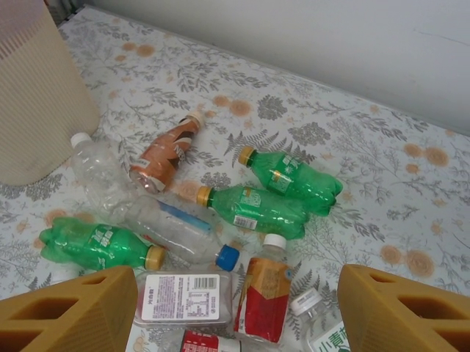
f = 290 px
**After a horizontal mirror of the image, is the lime-labelled bottle seen at 283,174 found to the left or right of the brownish bottle seen at 154,170?**
left

**If the brownish bottle seen at 154,170 tows the lime-labelled bottle seen at 283,174 behind it, which way is the pair heading in the image, right or left?**
left

